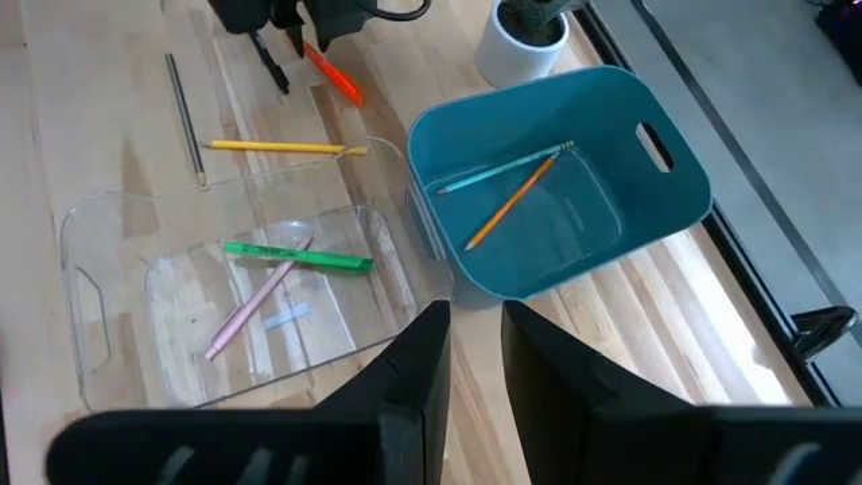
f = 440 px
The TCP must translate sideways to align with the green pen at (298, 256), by 15 centimeters left.
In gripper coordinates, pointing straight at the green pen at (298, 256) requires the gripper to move down.
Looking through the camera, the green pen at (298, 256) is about 43 centimeters away.
